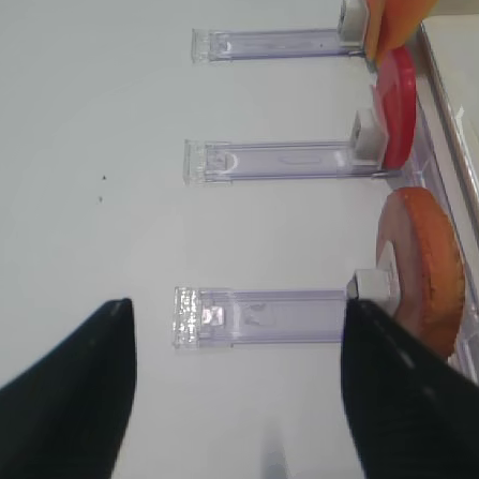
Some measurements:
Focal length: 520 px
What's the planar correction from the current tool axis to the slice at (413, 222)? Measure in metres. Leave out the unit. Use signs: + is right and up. (0.088, -0.036)
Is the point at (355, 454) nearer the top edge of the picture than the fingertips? no
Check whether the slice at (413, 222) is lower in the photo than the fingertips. no
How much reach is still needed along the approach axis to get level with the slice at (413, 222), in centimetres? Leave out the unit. 13.4
